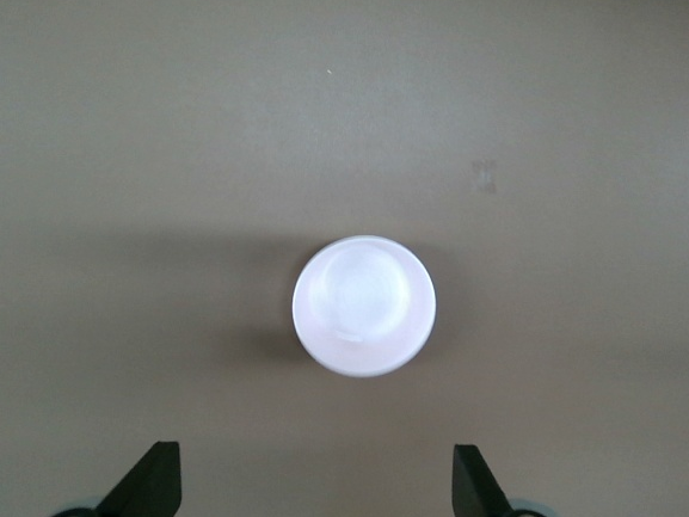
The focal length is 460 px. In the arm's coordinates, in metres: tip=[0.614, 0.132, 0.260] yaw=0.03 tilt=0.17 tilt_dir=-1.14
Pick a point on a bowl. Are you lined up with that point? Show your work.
Bowl: at (364, 305)
Spot straight below the gripper: (316, 280)
Error right in the picture ≈ 0.043 m
Error up in the picture ≈ -0.026 m
Picture right, in the arm's axes = (cos(yaw), sin(yaw)) = (cos(0.03), sin(0.03)) = (1.000, 0.030)
Picture up, in the arm's axes = (-sin(yaw), cos(yaw)) = (-0.030, 1.000)
Move = error right * picture right + error up * picture up = 0.043 * (1.000, 0.030) + (-0.026) * (-0.030, 1.000) = (0.044, -0.025) m
New position = tip + move = (0.614, 0.132) + (0.044, -0.025) = (0.658, 0.107) m
Length of the move = sqrt(0.044^2 + (-0.025)^2) = 0.051 m
Lined up (within 0.02 m)? 0.051 >= 0.02, so no
